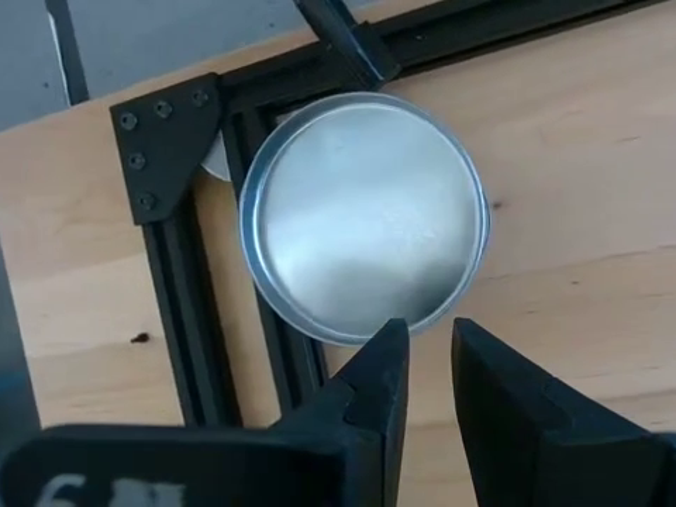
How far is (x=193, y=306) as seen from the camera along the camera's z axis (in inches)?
9.31

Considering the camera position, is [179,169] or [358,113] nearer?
[358,113]

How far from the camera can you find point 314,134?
12.6 centimetres

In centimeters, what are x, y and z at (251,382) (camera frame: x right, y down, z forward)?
(-4.5, 6.8, 24.6)

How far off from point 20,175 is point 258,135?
0.169 metres

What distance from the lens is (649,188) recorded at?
0.179 m

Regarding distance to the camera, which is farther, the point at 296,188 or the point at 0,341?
the point at 0,341

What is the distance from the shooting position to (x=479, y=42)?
7.46 inches

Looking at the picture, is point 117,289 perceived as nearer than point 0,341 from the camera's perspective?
Yes

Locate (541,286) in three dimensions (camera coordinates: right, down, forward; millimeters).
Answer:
(91, 15, 196)

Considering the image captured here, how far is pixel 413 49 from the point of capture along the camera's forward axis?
0.197 metres

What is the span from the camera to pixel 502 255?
0.201 meters

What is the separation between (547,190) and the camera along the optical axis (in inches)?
7.60

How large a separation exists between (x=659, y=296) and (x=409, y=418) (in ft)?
0.415

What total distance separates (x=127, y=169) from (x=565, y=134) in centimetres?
20.7

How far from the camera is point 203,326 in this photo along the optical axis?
239 millimetres

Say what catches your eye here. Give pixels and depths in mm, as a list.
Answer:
- can (362,213): 125 mm

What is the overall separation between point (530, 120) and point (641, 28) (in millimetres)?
56
